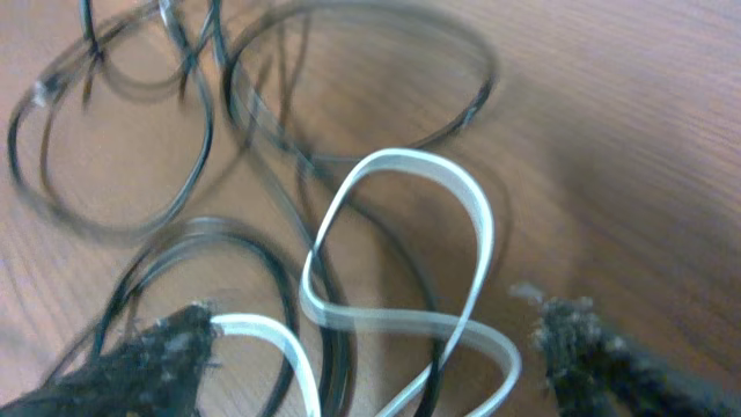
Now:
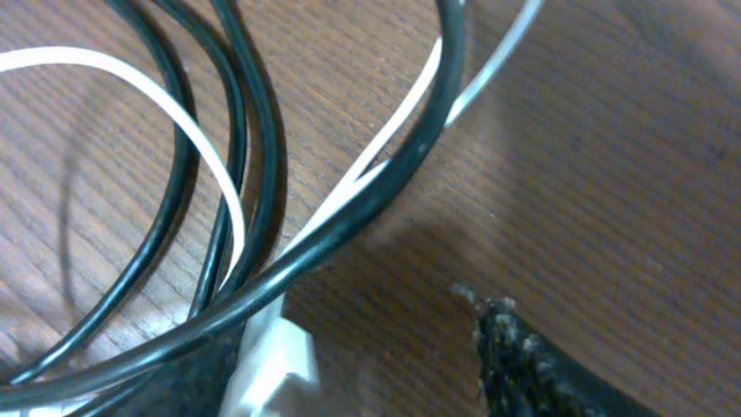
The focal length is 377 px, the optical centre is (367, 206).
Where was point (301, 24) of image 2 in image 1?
[367, 293]
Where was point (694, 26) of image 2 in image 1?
[625, 307]
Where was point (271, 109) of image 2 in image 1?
[346, 350]
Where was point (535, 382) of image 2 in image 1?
on the gripper
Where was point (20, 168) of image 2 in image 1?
hidden
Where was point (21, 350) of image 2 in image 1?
out of view
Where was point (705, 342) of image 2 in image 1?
out of view
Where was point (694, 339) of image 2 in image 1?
out of view
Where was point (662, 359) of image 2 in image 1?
out of view
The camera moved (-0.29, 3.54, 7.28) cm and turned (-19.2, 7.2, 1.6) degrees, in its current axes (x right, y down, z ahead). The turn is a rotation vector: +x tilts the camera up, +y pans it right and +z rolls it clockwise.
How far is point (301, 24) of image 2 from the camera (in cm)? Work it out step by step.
Same point in image 1: (367, 293)
Lens distortion: small
Corrected for the turn = (367, 293) rotated by (19.2, -7.2, -1.6) degrees = (320, 166)
Disparity in y = 166 − 24 = 142 px
Pixels from centre = 166 − 206 = -40 px
Depth = (focal length × move down − pixels from centre × move ahead) / disparity = (377 × 3.54 − (-40) × 7.28) / 142 = (1334.58 − (-291.2)) / 142 = 1625.78 / 142 = 11.4 cm
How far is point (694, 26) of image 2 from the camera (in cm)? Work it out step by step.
Same point in image 1: (625, 307)
Lens distortion: small
Corrected for the turn = (625, 307) rotated by (19.2, -7.2, -1.6) degrees = (555, 170)
Disparity in y = 170 − 26 = 144 px
Pixels from centre = 170 − 206 = -36 px
Depth = (focal length × move down − pixels from centre × move ahead) / disparity = (377 × 3.54 − (-36) × 7.28) / 144 = (1334.58 − (-262.08)) / 144 = 1596.66 / 144 = 11.1 cm
